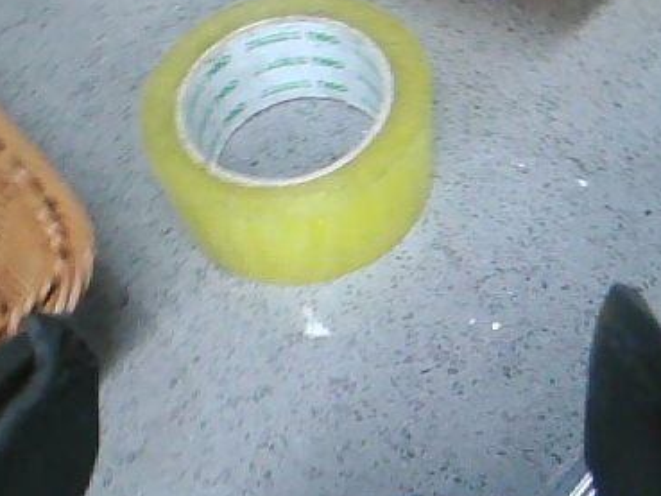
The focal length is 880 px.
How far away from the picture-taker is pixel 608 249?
32.9 cm

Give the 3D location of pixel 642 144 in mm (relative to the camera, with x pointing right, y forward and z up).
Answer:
(126, 350, 42)

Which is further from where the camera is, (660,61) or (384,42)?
(660,61)

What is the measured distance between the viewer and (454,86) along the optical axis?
37.9cm

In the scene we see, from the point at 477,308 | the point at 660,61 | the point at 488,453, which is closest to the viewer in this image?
the point at 488,453

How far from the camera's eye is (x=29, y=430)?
9.1 cm

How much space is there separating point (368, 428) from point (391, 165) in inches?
3.60

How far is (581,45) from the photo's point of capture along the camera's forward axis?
38.0 centimetres

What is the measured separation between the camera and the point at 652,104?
359mm

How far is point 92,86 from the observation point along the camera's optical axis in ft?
1.337

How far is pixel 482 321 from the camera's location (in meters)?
0.322

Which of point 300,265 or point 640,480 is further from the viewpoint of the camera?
point 300,265

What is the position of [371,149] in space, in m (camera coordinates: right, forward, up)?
(0.015, 0.309, 0.035)

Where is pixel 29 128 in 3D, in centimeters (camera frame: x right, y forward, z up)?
(-13.5, 39.9, 5.4)

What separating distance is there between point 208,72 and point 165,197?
0.058m

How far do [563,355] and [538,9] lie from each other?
0.169 m

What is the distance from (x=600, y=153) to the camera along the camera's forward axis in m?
0.351

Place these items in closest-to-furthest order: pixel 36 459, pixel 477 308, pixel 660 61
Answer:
pixel 36 459, pixel 477 308, pixel 660 61

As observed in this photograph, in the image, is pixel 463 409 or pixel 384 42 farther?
pixel 384 42

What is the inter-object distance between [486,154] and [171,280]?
0.137 m

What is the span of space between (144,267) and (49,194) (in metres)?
0.067

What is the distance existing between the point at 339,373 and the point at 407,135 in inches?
3.51

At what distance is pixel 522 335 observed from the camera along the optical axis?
0.317 metres
